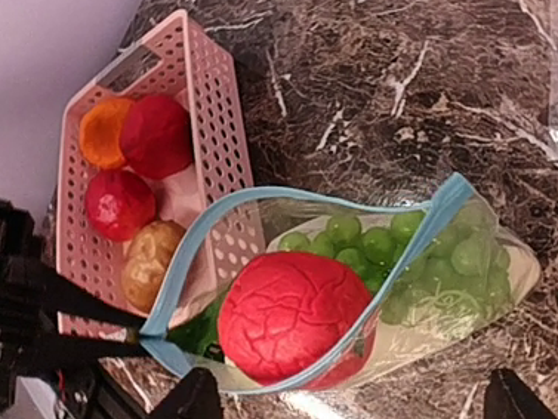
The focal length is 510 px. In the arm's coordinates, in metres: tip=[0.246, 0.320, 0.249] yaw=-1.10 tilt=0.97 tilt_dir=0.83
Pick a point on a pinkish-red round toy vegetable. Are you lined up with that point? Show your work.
Pinkish-red round toy vegetable: at (293, 301)
Going straight down, the gripper lands at: (530, 363)
Error right in the image ≈ -0.065 m
Error up in the image ≈ 0.031 m
Image right, in the arm's axes = (cos(yaw), sin(yaw)) = (cos(-1.10), sin(-1.10)) = (0.454, -0.891)
Image up, in the arm's axes = (-sin(yaw), cos(yaw)) = (0.891, 0.454)
Move = error right * image right + error up * image up = -0.065 * (0.454, -0.891) + 0.031 * (0.891, 0.454) = (-0.002, 0.072) m
Target = tip + move = (0.246, 0.320) + (-0.002, 0.072) = (0.244, 0.392) m
Length of the move = sqrt((-0.002)^2 + 0.072^2) = 0.072 m
Lined up (within 0.02 m)? 0.072 >= 0.02, so no
